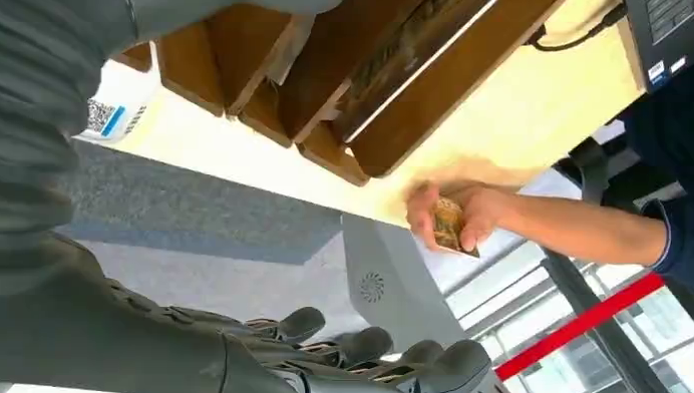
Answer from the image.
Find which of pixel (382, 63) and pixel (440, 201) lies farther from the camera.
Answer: pixel (440, 201)
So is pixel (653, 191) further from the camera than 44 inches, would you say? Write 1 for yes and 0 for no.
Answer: 0
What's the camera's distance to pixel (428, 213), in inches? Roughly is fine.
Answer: 17
